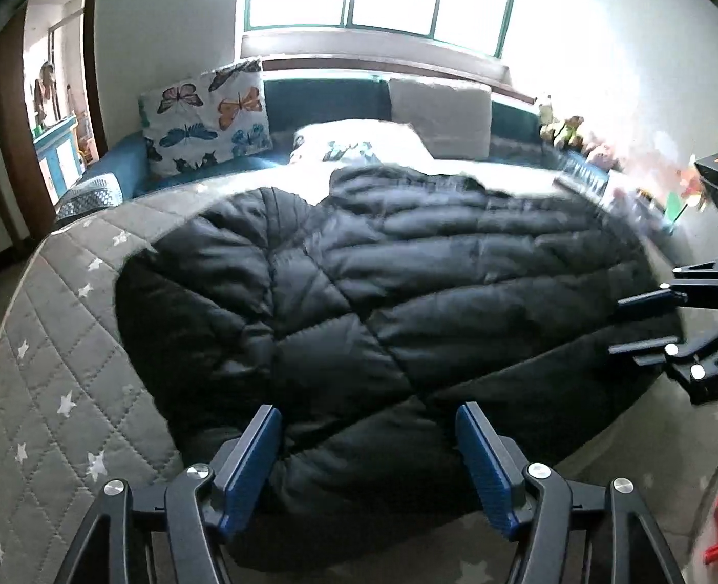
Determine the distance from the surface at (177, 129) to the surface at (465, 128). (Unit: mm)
1423 millimetres.

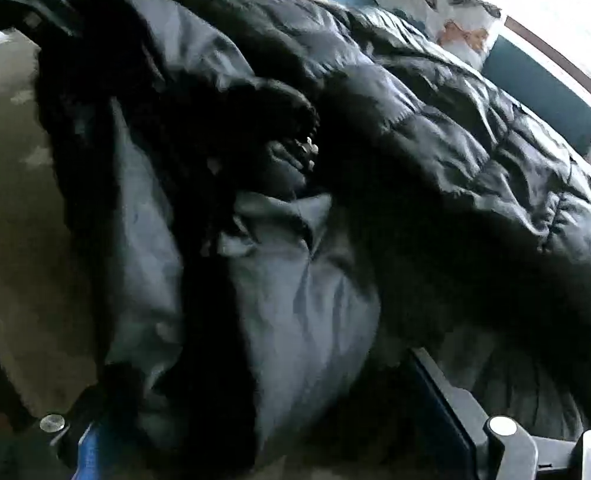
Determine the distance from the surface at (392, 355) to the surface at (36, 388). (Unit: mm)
126 millimetres.

